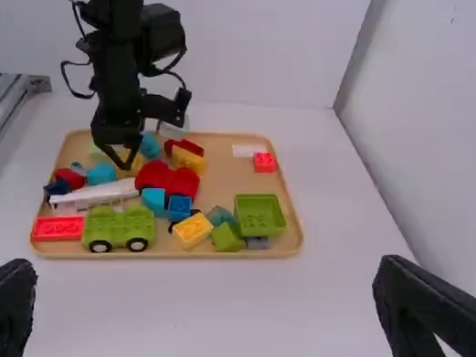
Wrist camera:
Which direction, right or left, do you sweep the green wheeled block at 120,226 to get it farther from the gripper, as the camera sees it? Return JSON.
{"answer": "left"}
The green wheeled block at 120,226 should sit in the middle of the final image. Trimming is not allowed, only adding canvas: which side, right or left? Return JSON.
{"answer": "left"}
